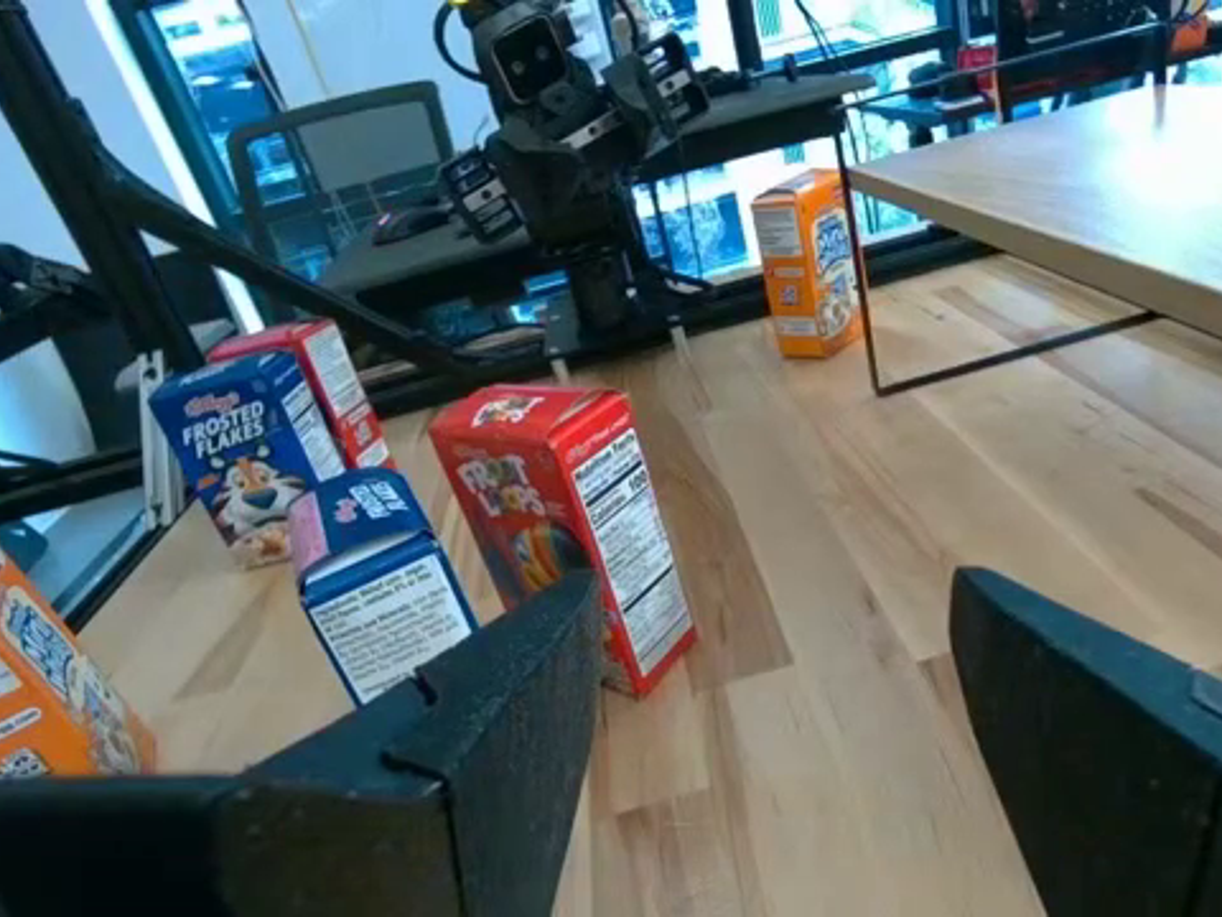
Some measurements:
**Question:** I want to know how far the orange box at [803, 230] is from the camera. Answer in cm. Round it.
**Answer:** ~58 cm

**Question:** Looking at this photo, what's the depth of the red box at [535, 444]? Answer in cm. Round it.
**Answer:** ~29 cm

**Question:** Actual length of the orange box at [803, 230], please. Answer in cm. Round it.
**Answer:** ~13 cm

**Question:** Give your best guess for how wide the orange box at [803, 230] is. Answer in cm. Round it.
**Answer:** ~7 cm

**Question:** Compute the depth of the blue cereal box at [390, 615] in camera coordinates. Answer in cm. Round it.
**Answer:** ~24 cm

